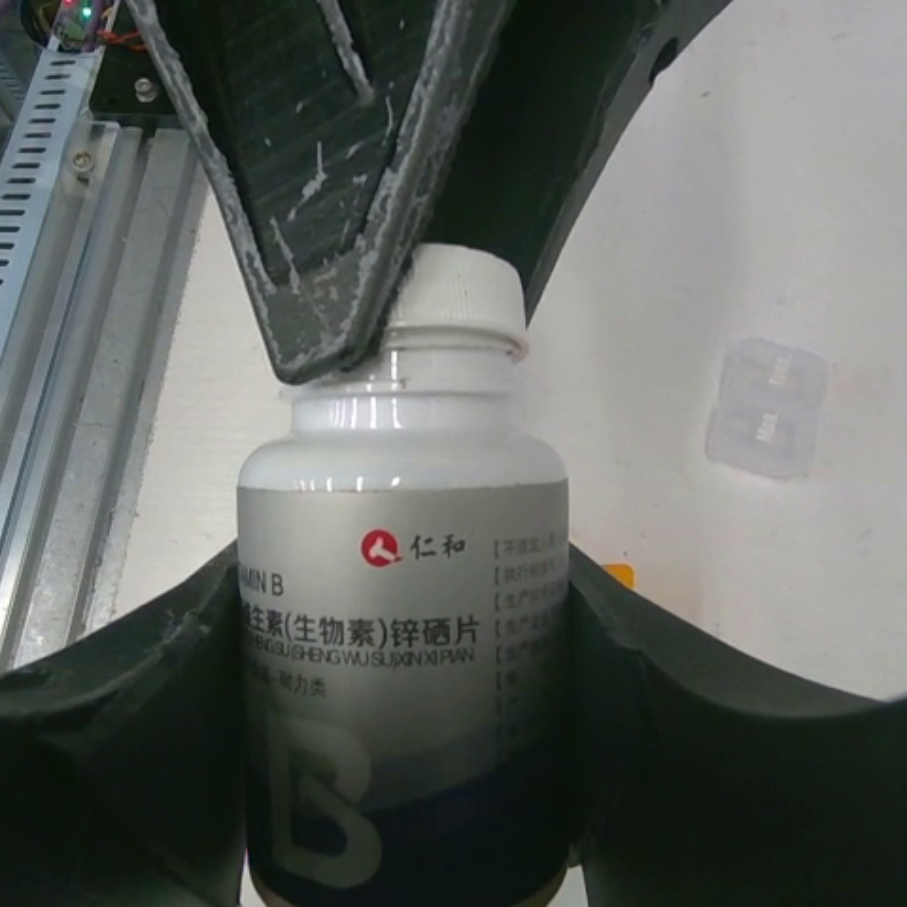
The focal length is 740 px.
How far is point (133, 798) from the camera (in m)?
0.070
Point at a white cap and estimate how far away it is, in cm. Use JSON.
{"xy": [460, 288], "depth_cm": 9.8}
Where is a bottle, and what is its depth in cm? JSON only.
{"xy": [405, 518], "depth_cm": 9.1}
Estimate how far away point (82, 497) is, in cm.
35.5
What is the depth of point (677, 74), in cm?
41.6
